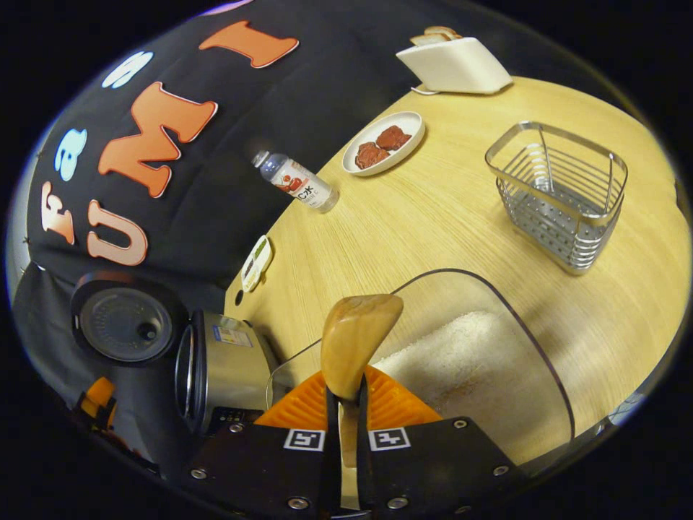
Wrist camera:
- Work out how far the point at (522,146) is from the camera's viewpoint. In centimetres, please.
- About 20 centimetres
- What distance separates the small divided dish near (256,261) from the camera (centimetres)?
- About 63 centimetres
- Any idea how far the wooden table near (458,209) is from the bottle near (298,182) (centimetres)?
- About 28 centimetres
